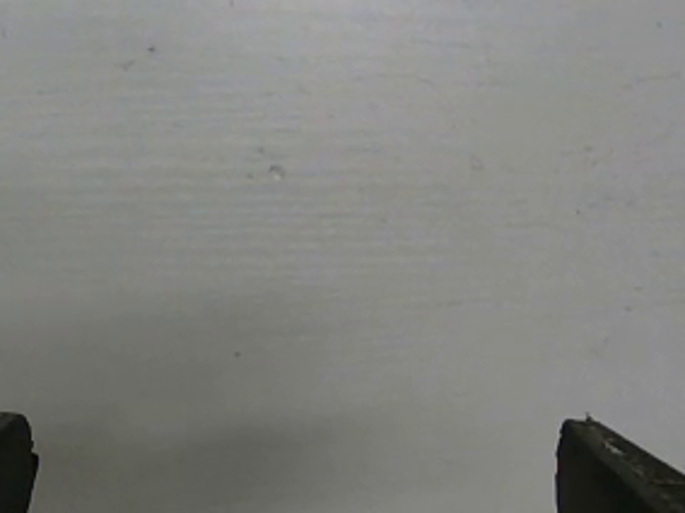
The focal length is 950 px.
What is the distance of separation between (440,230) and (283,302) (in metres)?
0.047

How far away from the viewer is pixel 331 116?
24.5 centimetres

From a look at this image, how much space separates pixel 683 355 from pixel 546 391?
44 millimetres

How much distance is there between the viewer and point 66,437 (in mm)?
249

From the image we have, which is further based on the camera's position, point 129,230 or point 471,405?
point 471,405

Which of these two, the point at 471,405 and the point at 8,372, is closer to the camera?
the point at 8,372

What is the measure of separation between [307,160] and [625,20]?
92 mm

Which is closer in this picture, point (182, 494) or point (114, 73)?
point (114, 73)

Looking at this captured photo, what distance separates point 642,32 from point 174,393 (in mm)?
158

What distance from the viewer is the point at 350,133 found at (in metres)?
0.247

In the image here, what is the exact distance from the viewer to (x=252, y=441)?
0.855 ft

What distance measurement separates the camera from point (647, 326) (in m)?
0.279

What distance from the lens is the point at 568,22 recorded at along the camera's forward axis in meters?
0.252

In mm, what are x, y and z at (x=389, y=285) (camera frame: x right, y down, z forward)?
(13, 8, 259)

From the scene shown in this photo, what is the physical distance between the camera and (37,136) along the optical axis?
23.0 cm

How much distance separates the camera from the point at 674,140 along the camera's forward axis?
26.7 centimetres

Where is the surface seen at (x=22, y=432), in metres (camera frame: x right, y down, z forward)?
(-0.051, 0.028, 0.147)

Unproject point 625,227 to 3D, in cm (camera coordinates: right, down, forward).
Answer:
(8.0, -0.8, 27.0)

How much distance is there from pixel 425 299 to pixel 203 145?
0.241ft

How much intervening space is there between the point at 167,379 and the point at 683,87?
161mm

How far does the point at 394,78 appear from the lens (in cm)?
24.6
